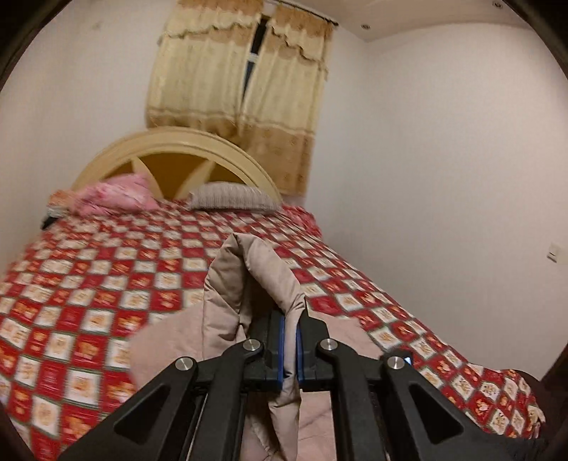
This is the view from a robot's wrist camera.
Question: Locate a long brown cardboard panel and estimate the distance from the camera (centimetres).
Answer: I don't see the long brown cardboard panel anywhere in the frame.

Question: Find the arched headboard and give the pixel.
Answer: (170, 149)

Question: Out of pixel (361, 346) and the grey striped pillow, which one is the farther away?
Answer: The grey striped pillow

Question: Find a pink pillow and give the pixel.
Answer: (117, 195)

